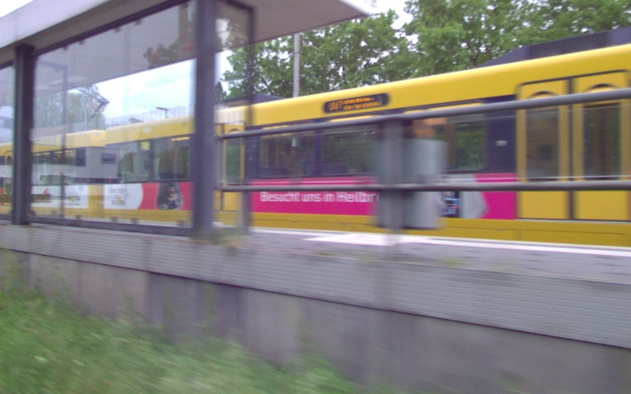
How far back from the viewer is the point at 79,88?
8.90 meters

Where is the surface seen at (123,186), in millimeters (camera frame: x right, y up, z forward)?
(-5537, 282, 14514)

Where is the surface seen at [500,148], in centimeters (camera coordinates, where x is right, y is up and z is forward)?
(285, 74, 857)

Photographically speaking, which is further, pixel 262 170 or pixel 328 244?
pixel 262 170

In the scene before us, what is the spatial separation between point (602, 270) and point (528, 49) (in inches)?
257

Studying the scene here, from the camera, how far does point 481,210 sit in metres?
8.75

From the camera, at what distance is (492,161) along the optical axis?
865cm

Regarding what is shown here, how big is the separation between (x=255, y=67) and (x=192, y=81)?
32.9 inches

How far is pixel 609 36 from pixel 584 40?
403mm

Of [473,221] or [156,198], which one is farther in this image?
[156,198]

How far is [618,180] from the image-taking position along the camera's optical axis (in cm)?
264

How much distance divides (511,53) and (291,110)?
4.28 meters

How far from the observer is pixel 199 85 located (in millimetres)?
4310

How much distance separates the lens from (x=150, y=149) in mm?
13677

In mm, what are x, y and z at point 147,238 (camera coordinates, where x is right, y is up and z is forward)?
(-1586, -384, 4809)

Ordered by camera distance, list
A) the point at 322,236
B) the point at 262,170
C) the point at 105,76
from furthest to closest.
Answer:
the point at 262,170 → the point at 105,76 → the point at 322,236

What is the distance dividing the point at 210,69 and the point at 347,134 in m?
1.50

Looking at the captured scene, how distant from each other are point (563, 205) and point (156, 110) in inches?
238

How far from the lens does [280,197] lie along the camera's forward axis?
36.5 feet

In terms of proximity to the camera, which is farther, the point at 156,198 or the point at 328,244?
the point at 156,198

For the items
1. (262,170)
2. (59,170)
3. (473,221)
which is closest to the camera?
(59,170)

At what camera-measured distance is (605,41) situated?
8.28m

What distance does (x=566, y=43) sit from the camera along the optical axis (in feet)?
27.9
